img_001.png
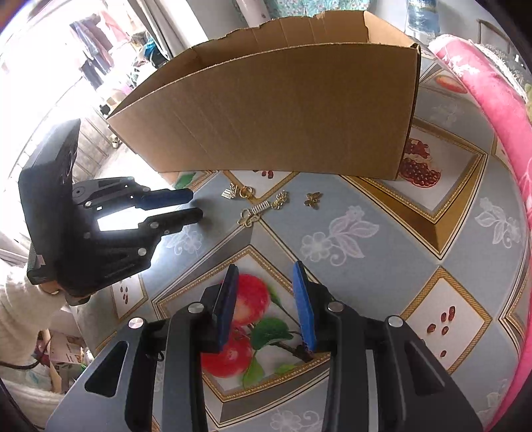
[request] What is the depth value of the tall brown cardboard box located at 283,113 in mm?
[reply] ~123 mm.
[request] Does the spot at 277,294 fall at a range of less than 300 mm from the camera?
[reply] Yep.
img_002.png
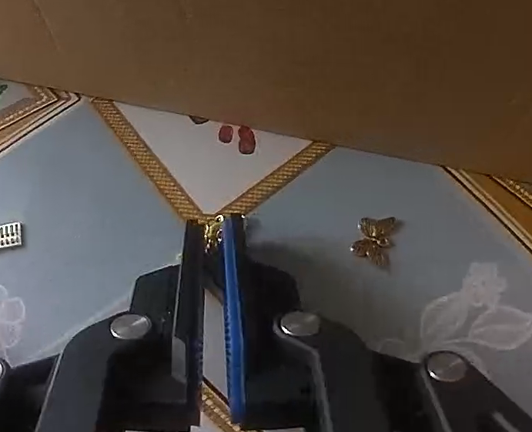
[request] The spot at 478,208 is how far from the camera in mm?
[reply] ~156 mm.
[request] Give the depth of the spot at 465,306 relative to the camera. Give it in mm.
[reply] ~143 mm.
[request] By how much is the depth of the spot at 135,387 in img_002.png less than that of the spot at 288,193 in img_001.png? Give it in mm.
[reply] 108 mm.
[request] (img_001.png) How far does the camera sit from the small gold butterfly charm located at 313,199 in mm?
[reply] ~176 mm.
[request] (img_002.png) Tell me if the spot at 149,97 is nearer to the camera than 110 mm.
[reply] Nope.
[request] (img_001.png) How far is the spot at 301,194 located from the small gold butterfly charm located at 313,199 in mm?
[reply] ~12 mm.
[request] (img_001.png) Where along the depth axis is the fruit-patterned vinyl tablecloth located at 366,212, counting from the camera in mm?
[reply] ~155 mm.
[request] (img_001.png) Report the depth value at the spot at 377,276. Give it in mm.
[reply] ~131 mm.
